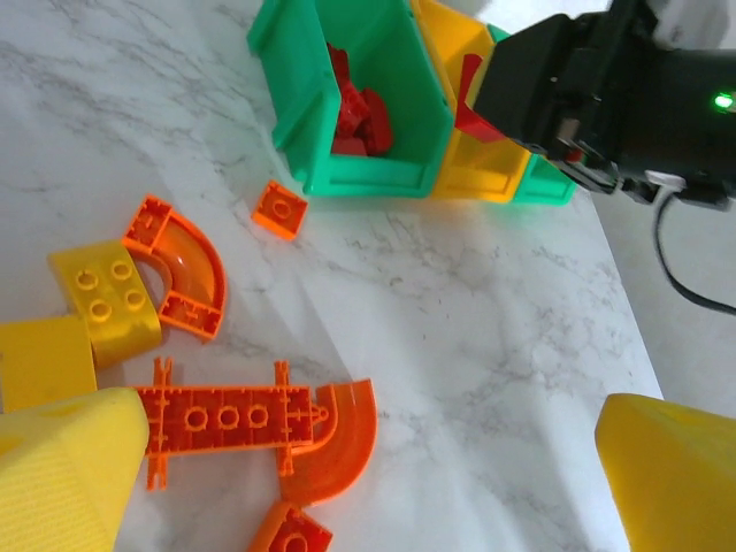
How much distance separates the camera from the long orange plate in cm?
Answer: 22.9 cm.
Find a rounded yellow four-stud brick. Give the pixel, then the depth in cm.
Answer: x=109, y=293, 21.9 cm
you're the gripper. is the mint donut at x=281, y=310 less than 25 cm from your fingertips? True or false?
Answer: I can't see the mint donut here.
